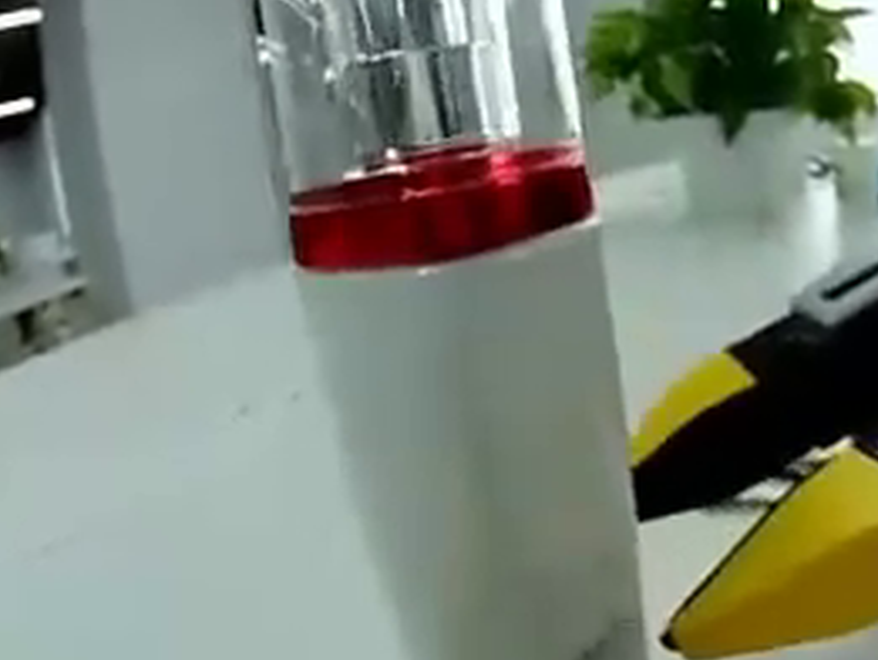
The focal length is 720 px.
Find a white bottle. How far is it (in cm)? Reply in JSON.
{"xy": [425, 102], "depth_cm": 8.6}
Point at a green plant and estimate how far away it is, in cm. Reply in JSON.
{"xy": [731, 35], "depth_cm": 71.9}
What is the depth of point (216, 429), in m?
0.387
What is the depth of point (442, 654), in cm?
11.6
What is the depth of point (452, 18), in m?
0.083
